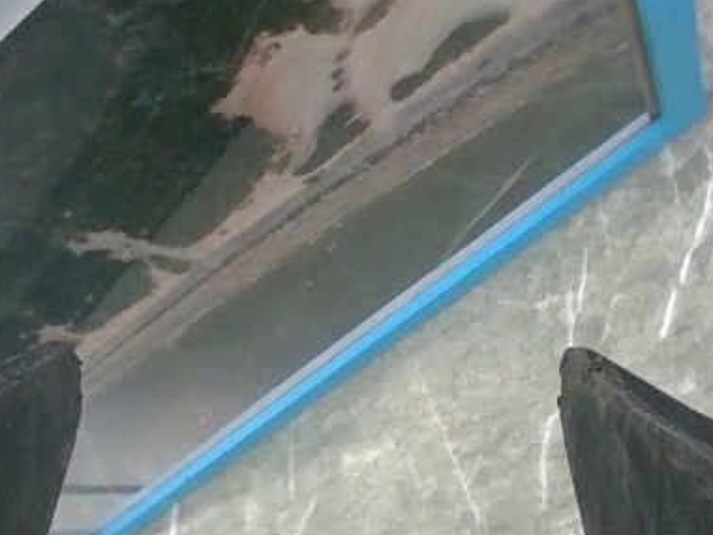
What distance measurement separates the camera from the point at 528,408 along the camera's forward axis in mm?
420

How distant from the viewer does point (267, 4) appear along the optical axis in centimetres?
21.9

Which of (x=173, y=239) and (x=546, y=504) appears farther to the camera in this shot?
(x=546, y=504)

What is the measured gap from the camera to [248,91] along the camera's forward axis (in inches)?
9.62

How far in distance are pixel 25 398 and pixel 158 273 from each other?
0.179 meters

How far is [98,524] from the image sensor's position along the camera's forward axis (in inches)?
18.73

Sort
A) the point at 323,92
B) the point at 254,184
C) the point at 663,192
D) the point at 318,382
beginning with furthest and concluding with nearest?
the point at 318,382 → the point at 663,192 → the point at 254,184 → the point at 323,92

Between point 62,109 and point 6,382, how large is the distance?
11.5 centimetres

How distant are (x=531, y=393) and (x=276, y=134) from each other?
22.0cm

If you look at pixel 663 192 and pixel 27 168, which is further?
pixel 663 192

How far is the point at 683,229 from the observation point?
0.405 meters

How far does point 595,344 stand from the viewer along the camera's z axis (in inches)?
16.23

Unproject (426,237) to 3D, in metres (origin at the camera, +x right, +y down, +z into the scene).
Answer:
(0.033, -0.014, 0.385)

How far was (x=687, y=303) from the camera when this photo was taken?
15.74 inches

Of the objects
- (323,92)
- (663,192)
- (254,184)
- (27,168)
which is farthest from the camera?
(663,192)

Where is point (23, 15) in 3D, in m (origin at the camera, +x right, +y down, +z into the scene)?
(-0.076, -0.057, 0.184)

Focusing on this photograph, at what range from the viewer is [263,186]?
11.37 inches

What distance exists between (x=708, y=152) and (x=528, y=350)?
0.133m

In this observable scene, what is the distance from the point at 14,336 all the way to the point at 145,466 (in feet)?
0.597

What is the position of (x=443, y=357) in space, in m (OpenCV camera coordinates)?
(0.047, 0.048, 0.439)

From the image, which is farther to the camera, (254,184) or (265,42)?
(254,184)

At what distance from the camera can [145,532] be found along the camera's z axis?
491mm

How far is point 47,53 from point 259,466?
1.050 feet
